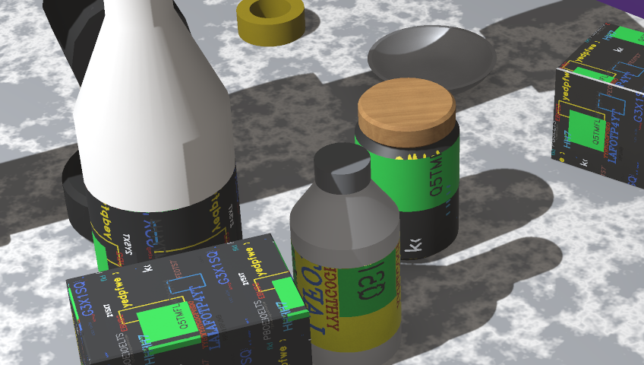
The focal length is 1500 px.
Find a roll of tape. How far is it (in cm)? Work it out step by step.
Location: (270, 21)
Opposite edges: (237, 23), (304, 23)
Apparent size = 304 − 237 = 67 px
Physical size ≈ 5.1 cm
Depth = focal length × physical size / apparent size = 1500 × 5.1 / 67 = 114.2 cm
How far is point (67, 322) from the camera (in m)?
0.888
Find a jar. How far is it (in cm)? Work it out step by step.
Location: (415, 159)
Opposite edges: (407, 77), (407, 259)
Apparent size = 259 − 77 = 182 px
Physical size ≈ 11.0 cm
Depth = focal length × physical size / apparent size = 1500 × 11.0 / 182 = 90.7 cm
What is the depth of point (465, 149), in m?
1.018
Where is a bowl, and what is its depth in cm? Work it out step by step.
Location: (434, 56)
Opposite edges: (372, 45), (492, 68)
Apparent size = √((492 − 372)² + (68 − 45)²) = 122 px
Physical size ≈ 9.0 cm
Depth = focal length × physical size / apparent size = 1500 × 9.0 / 122 = 110.7 cm
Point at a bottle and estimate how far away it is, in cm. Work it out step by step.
Location: (348, 260)
Opposite edges: (291, 255), (399, 252)
Apparent size = √((399 − 291)² + (255 − 252)²) = 108 px
Physical size ≈ 5.8 cm
Depth = focal length × physical size / apparent size = 1500 × 5.8 / 108 = 80.6 cm
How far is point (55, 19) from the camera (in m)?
0.891
